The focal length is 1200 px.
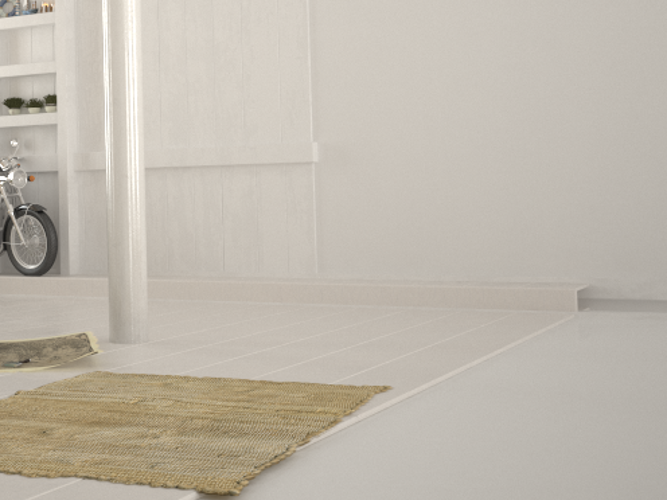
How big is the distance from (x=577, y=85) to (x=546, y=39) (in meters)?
0.42

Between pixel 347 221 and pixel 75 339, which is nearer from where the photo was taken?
pixel 75 339

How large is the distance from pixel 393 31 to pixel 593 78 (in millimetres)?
1581

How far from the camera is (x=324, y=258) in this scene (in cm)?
1034

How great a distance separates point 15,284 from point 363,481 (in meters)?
7.50

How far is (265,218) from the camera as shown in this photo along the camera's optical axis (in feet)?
34.4

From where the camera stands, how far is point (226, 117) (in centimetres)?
1056

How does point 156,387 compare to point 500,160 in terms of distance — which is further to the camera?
point 500,160

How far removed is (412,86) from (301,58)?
977 millimetres

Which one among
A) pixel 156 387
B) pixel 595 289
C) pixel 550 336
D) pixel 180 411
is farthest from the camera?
pixel 595 289

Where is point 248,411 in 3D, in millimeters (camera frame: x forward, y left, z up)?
(4919, 345, -648)

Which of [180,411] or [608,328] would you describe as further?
[608,328]

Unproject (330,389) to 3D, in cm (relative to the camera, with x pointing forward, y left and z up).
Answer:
(554, 3, -62)

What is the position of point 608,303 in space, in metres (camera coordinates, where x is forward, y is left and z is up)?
(9.58, -1.97, -0.37)

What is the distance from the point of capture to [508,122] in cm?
975

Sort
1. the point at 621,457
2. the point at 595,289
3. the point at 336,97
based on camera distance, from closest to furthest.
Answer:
the point at 621,457 → the point at 595,289 → the point at 336,97

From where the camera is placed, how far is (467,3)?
32.2ft

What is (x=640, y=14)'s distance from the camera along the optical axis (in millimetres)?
9383

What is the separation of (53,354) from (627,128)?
4.90 meters

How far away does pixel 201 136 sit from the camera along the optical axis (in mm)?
10657

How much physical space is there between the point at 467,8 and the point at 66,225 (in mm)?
4070

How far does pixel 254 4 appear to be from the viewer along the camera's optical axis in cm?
1041

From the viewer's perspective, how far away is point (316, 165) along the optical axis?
33.8 ft
